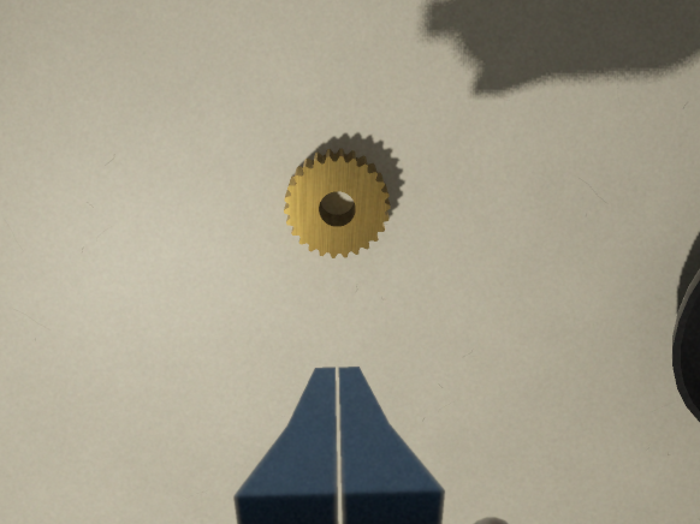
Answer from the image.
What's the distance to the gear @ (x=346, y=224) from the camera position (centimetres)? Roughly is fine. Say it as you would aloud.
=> Twenty centimetres.
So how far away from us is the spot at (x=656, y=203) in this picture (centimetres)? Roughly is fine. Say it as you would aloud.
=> Twenty-two centimetres.
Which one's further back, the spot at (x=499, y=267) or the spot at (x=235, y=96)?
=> The spot at (x=499, y=267).
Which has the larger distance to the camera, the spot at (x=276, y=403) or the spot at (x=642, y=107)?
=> The spot at (x=276, y=403).
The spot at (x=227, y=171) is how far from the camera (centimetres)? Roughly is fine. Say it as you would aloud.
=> Twenty-one centimetres.
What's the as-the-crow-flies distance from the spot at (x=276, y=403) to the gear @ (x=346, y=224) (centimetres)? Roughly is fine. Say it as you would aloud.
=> Ten centimetres.
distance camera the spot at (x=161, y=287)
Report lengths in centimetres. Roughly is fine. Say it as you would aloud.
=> Twenty-three centimetres.
